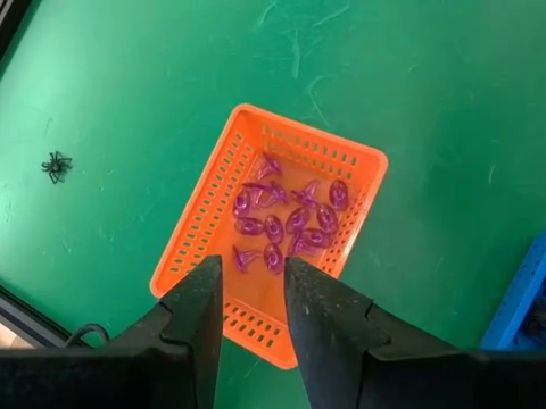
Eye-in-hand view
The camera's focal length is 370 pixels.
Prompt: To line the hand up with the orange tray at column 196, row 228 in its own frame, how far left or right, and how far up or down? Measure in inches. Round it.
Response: The sideways and vertical offset from the gripper's axis to the orange tray at column 196, row 228 is 1 in left and 2 in down.

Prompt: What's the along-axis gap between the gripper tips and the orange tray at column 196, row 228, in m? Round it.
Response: Along the gripper's pointing direction, the orange tray at column 196, row 228 lies ahead of the fingertips by 0.16 m.

